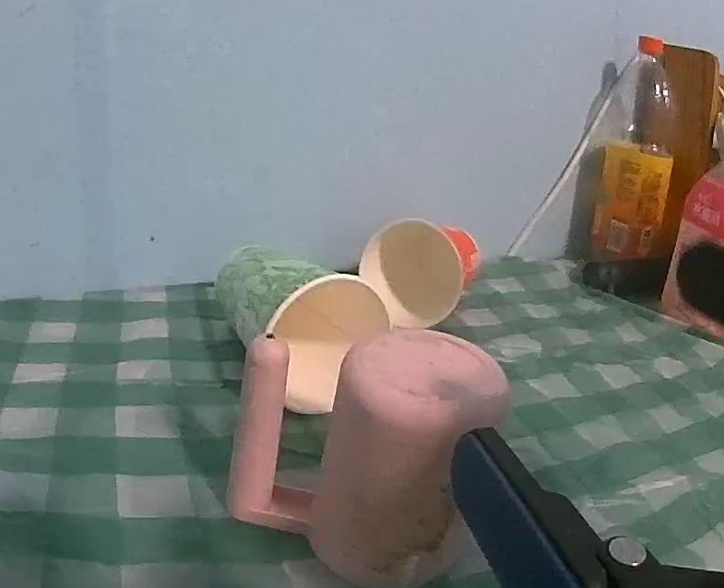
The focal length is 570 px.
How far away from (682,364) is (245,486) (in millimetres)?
386

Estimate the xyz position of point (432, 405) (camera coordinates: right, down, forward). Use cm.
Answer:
(2.5, 3.8, 19.4)

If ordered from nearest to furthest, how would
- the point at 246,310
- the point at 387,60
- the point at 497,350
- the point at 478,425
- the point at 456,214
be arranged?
1. the point at 478,425
2. the point at 246,310
3. the point at 497,350
4. the point at 387,60
5. the point at 456,214

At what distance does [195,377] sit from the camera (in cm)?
34.8

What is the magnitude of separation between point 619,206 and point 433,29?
0.280 metres

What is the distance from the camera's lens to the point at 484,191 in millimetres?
567

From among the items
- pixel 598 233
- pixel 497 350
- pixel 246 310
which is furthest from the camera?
pixel 598 233

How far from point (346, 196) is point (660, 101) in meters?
0.367

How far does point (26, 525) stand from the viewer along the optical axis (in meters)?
0.207

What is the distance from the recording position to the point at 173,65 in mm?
390

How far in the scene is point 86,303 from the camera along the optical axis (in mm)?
410

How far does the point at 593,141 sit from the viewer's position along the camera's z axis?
603 millimetres

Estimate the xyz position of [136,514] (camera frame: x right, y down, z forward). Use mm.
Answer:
(-99, 105, 234)

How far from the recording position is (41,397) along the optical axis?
296 millimetres

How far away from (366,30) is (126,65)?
202 mm

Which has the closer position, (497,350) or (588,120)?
(497,350)

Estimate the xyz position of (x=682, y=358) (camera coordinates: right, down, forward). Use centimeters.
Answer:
(28.9, 5.8, 44.4)

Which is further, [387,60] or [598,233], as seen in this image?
[598,233]

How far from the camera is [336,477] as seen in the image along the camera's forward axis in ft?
0.702

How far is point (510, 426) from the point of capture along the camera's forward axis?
1.129ft

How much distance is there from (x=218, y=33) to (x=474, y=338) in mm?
311

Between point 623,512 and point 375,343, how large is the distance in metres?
0.184

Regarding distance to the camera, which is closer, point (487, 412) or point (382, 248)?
point (487, 412)
